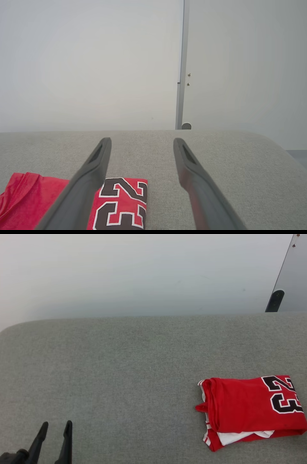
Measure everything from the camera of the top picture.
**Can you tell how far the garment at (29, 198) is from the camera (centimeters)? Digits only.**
20.9

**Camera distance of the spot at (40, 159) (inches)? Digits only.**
13.7

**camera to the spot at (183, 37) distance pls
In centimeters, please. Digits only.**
55.3

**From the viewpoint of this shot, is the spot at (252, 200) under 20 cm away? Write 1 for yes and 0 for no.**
0

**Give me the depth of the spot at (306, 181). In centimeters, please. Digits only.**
31.9

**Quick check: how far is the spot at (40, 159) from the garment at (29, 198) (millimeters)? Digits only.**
165

